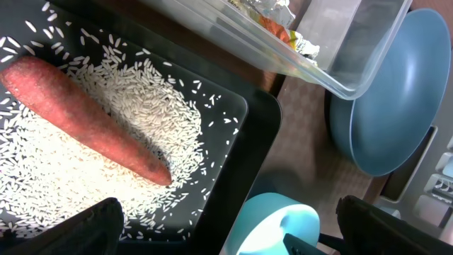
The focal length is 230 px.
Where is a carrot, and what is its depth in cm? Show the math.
Location: (84, 116)
Opposite edges: (11, 64), (170, 183)
Apparent span = √((170 − 11)² + (183 − 64)²) = 199 px
Physical span ≈ 12.9 cm
Depth = focal length × physical span ÷ apparent span = 230 × 12.9 ÷ 199 = 14.9 cm
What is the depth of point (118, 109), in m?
0.17
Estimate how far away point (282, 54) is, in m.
0.13
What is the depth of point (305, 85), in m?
0.26
